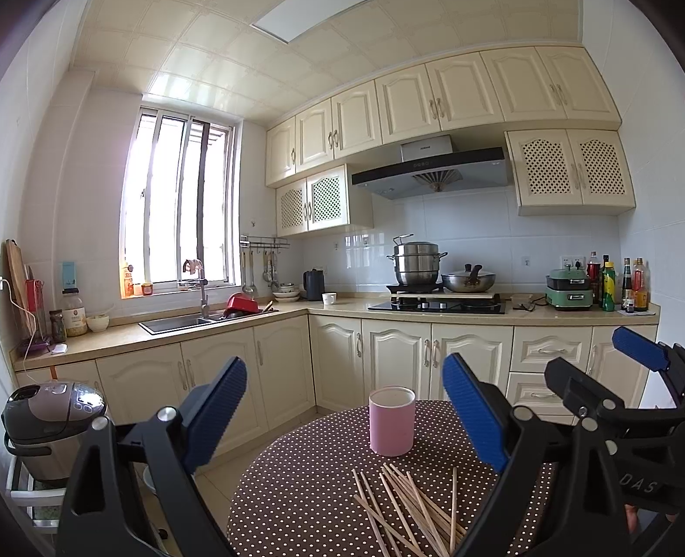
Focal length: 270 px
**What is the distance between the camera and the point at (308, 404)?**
5.8 feet.

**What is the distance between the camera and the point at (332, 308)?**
5.4 feet.

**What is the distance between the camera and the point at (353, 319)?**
5.0 feet.

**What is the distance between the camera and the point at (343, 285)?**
7.2 feet.

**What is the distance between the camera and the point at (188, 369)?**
3.5 feet.

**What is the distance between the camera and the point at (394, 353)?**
4.5 feet.

